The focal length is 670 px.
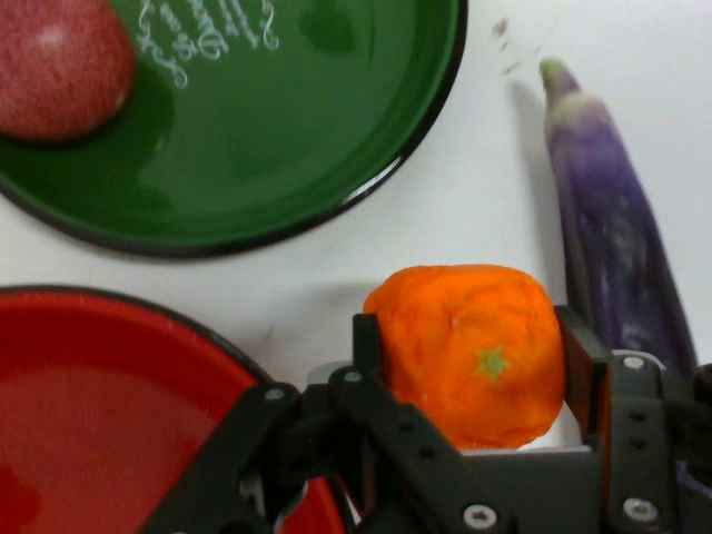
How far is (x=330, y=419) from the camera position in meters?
0.14

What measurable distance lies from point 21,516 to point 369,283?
16.3cm

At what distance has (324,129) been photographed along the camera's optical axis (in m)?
0.29

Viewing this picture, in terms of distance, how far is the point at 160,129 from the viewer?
11.37 inches

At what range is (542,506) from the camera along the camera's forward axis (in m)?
0.10

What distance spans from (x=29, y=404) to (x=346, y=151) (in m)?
0.16

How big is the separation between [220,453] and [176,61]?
0.22m

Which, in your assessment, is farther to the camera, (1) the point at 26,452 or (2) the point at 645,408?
(1) the point at 26,452

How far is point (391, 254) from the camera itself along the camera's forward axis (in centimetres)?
30.1

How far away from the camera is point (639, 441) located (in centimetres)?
11.1

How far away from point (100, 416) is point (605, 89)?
0.27 meters

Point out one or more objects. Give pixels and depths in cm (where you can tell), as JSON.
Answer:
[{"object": "red plate", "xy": [101, 413], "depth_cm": 25.8}, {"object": "orange", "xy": [473, 352]}, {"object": "eggplant", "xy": [612, 246]}]

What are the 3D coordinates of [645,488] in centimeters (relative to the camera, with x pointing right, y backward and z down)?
(4.2, -9.8, 3.2)

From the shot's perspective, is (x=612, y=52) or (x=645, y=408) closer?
(x=645, y=408)

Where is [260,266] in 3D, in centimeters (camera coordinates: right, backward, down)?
(-4.3, -29.8, 0.0)

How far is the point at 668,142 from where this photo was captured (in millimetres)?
323

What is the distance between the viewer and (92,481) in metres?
0.26
